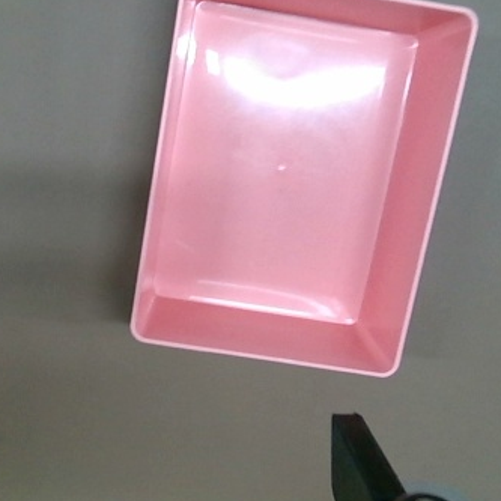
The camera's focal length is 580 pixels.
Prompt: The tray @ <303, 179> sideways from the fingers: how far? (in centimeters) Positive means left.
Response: -11.9

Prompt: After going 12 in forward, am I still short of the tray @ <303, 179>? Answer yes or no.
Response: Yes.

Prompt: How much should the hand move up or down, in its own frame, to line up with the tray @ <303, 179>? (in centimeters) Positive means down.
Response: -4.2

